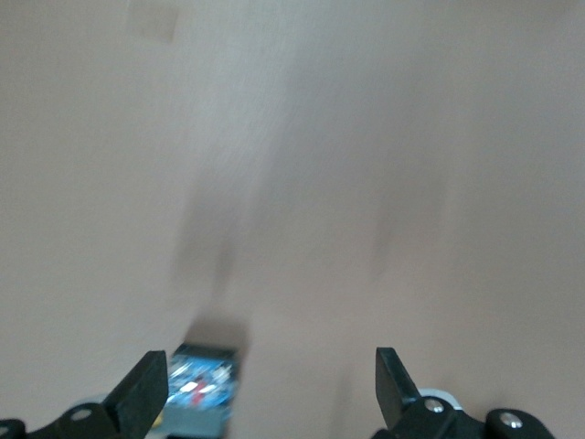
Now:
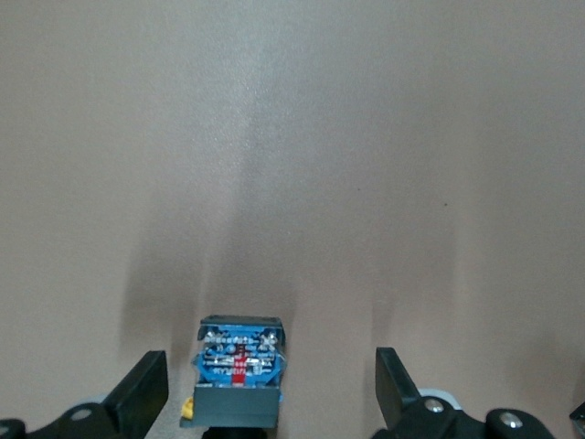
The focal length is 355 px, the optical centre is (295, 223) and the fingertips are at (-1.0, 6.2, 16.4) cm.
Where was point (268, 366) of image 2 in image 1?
[222, 391]
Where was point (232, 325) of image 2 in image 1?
[198, 357]
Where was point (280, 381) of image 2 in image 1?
[231, 403]
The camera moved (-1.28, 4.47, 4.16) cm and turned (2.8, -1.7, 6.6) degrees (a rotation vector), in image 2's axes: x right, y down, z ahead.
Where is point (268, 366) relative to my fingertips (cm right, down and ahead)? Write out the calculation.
Same point in image 1: (222, 391)
Lens distortion: small
With the camera's turn undone = (222, 391) rotated by (-2.8, 1.7, -6.6) degrees = (252, 419)
Parallax in y = 419 − 366 = 53 px
Pixels from centre = 419 − 223 = 196 px
Depth = (focal length × move down − pixels from centre × move ahead) ÷ parallax = (355 × 4.47 − 196 × 4.16) ÷ 53 = (1586.85 − 815.36) ÷ 53 = 771.49 ÷ 53 = 14.6 cm
Right of the camera = (x − centre x) × depth ÷ focal length = (268 − 295) × 14.6 ÷ 355 = -1.1 cm
Down from the camera = (y − centre y) × depth ÷ focal length = (366 − 223) × 14.6 ÷ 355 = 5.9 cm
From the fingertips = (right, down, depth) − fingertips = (-1.1, 5.9, 14.6) − (-1.0, 6.2, 16.4) = (-0.1, -0.3, -1.8) cm
If I closed now, would that point be between the fingertips? yes
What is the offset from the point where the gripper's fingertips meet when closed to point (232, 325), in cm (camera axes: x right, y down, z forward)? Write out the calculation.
Same point in image 1: (198, 357)
Lens distortion: small
With the camera's turn undone = (198, 357) rotated by (-2.8, 1.7, -6.6) degrees = (225, 386)
Parallax in y = 386 − 325 = 61 px
Pixels from centre = 386 − 223 = 163 px
Depth = (focal length × move down − pixels from centre × move ahead) ÷ parallax = (355 × 4.47 − 163 × 4.16) ÷ 61 = (1586.85 − 678.08) ÷ 61 = 908.77 ÷ 61 = 14.9 cm
Right of the camera = (x − centre x) × depth ÷ focal length = (232 − 295) × 14.9 ÷ 355 = -2.6 cm
Down from the camera = (y − centre y) × depth ÷ focal length = (325 − 223) × 14.9 ÷ 355 = 4.3 cm
From the fingertips = (right, down, depth) − fingertips = (-2.6, 4.3, 14.9) − (-1.0, 6.2, 16.4) = (-1.6, -1.9, -1.5) cm
If I closed now, would that point be between the fingertips? no
